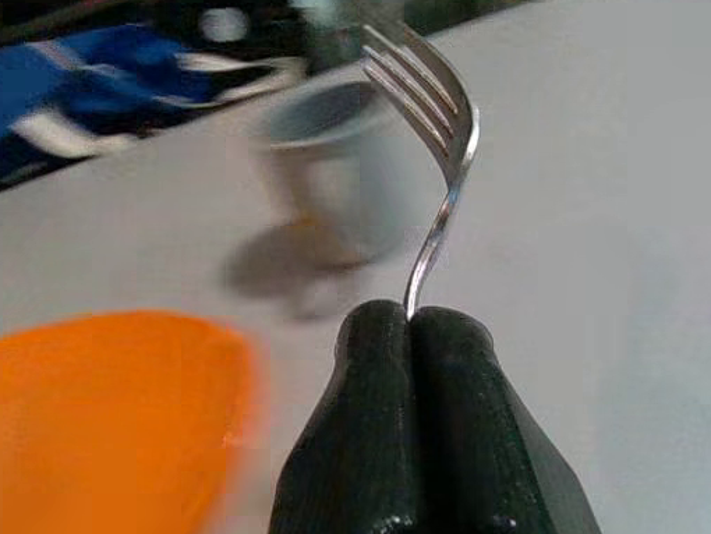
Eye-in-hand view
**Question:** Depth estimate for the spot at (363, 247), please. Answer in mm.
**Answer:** Roughly 289 millimetres from the viewpoint.

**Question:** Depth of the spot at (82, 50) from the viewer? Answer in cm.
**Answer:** Its depth is about 71.1 centimetres.

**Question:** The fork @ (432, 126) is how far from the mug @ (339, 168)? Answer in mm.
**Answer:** They're about 140 millimetres apart.

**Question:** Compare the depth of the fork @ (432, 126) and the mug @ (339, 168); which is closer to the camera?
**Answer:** The fork, I think.

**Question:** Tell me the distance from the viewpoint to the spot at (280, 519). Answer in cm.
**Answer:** Approximately 6.2 centimetres.

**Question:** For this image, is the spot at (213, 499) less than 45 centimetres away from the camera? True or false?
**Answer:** true

